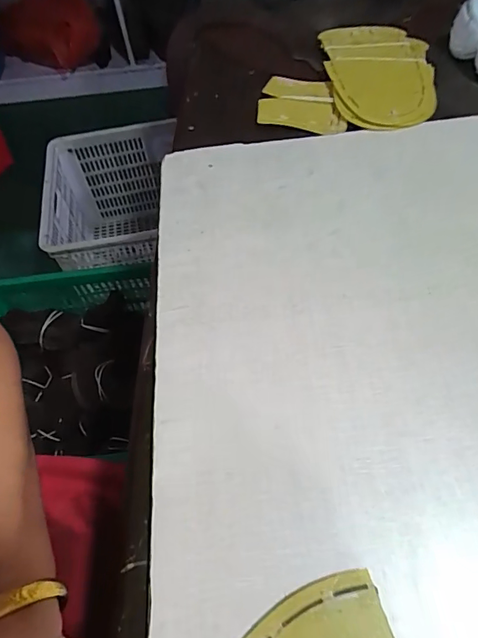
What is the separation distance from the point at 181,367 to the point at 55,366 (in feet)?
2.680

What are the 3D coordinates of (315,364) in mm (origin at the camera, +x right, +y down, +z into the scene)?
(48, 28, 274)

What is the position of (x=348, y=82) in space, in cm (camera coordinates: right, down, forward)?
(10.8, -23.2, 43.4)

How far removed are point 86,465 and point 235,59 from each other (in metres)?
0.456

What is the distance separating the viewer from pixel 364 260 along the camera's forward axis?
12.58 inches

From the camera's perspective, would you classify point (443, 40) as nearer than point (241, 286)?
No

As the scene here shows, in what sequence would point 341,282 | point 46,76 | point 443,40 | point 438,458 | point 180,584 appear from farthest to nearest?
point 46,76 > point 443,40 > point 341,282 > point 438,458 > point 180,584

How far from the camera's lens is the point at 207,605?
0.675 ft

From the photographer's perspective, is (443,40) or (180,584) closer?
(180,584)

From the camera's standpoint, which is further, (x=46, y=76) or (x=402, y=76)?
(x=46, y=76)

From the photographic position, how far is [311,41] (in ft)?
1.637

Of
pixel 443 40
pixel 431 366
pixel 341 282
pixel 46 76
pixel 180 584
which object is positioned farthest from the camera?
pixel 46 76

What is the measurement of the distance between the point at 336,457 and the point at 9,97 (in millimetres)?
2355

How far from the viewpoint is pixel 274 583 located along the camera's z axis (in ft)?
0.689

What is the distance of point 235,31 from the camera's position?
0.556m

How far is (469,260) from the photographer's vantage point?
308 millimetres

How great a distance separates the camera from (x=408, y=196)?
347 millimetres

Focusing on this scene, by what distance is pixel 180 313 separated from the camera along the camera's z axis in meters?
0.300

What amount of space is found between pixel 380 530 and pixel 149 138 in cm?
124.9

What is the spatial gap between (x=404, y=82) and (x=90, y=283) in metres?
0.736

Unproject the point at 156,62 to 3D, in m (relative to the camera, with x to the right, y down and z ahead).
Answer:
(-0.366, -1.134, 1.958)

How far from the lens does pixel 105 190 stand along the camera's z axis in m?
1.370
